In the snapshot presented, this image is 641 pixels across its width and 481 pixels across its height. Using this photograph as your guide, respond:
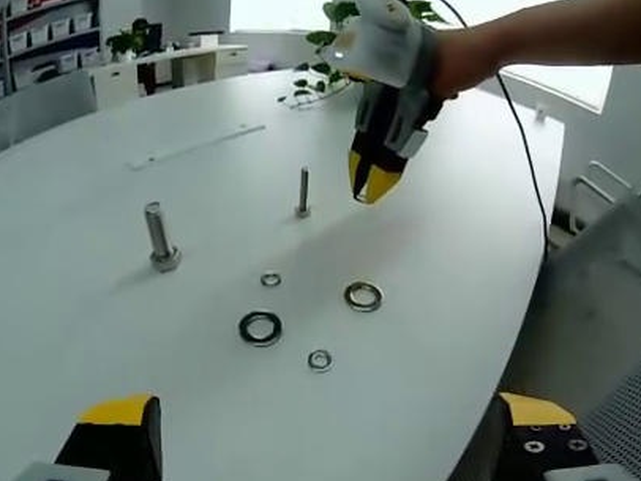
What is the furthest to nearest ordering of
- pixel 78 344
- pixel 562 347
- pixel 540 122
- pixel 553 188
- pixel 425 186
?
pixel 540 122, pixel 553 188, pixel 425 186, pixel 562 347, pixel 78 344

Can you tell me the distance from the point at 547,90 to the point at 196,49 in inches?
114.58

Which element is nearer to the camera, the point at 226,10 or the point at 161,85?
the point at 161,85

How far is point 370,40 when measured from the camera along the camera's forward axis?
21.3 cm

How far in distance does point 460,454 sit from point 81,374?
287 millimetres

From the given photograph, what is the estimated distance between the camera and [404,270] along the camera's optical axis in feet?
1.08

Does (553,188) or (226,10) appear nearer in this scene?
(553,188)

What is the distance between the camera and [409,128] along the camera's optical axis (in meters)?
0.27

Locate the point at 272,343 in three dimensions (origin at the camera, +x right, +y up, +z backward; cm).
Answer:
(-3.7, -7.9, -24.6)

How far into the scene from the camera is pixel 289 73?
4.251 ft

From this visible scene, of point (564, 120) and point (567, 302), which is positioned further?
point (564, 120)

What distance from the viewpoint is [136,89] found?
2.15 metres

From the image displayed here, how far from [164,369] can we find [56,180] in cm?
47.7

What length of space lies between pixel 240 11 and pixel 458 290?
161.86 inches

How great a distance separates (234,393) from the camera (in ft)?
0.69

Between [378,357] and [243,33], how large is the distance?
4.02 m

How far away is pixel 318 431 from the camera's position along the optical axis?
19.1cm

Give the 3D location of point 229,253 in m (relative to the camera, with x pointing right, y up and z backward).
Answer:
(-0.092, -0.012, -0.330)

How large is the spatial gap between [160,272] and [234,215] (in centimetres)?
11.9

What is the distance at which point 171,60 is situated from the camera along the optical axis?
2.63 metres

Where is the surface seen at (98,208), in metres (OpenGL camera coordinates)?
(-0.302, 0.047, -0.383)

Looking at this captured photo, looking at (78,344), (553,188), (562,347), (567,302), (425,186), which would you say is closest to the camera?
(78,344)

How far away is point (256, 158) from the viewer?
524 mm
